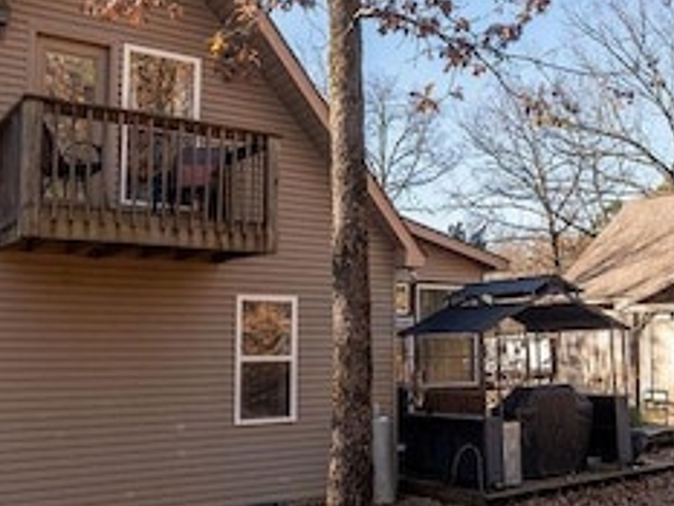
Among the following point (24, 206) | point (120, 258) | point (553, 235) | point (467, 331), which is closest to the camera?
point (24, 206)

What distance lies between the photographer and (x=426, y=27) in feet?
22.3

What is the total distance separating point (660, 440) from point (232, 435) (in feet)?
28.3

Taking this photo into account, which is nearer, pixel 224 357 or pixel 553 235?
pixel 224 357

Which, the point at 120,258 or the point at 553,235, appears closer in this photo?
the point at 120,258

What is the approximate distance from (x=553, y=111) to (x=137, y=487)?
627 cm

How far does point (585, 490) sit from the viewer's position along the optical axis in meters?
11.9

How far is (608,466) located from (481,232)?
2552 cm

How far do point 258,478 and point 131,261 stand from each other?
310 centimetres

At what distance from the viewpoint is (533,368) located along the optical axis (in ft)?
83.0

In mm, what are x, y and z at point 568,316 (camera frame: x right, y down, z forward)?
(3704, 1011, 14185)

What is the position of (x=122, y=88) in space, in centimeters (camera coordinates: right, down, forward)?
(-250, -194, 1070)

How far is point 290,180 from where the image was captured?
1161 cm

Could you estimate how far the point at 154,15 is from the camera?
10.9m

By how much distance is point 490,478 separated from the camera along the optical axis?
37.2ft

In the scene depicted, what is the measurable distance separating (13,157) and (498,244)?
34160mm

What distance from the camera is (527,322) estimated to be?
14.1 meters

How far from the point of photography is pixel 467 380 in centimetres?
1583

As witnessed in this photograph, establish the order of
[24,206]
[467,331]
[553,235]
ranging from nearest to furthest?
[24,206]
[467,331]
[553,235]

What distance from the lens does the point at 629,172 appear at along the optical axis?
3537cm

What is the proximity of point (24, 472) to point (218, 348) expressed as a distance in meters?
2.58

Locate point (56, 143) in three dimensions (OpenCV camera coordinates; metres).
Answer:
(-2.78, -1.10, 9.10)
